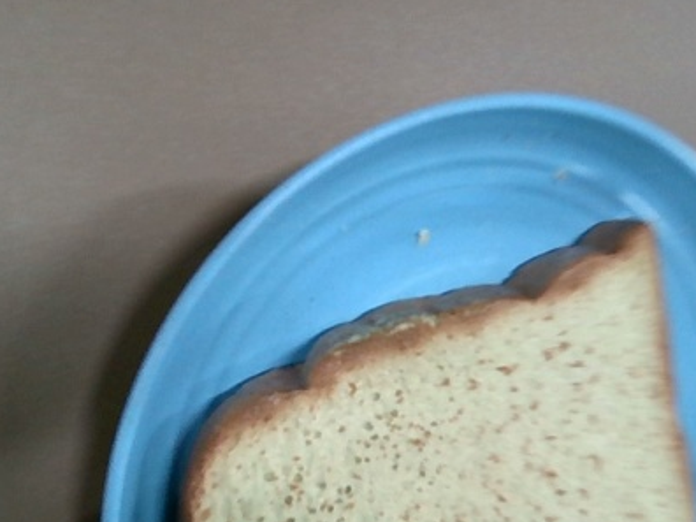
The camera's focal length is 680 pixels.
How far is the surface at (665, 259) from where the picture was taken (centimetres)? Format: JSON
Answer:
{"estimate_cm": 21.7}
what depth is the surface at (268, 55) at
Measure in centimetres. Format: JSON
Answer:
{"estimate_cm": 18.4}
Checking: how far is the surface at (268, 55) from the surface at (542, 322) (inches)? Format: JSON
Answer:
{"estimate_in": 3.9}
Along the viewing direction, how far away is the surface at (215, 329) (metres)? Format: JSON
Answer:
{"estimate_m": 0.156}
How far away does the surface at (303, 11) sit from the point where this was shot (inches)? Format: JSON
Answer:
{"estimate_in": 7.5}
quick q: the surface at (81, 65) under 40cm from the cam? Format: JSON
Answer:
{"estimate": true}
